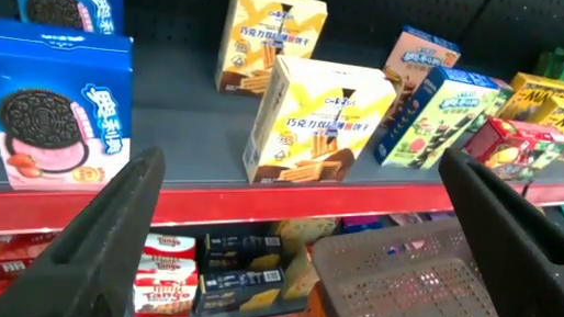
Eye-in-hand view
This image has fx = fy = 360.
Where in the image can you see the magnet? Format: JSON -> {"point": null}
Find the cart basket and give the pixel. Format: JSON -> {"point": [412, 298]}
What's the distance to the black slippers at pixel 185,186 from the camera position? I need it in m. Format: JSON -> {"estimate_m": null}
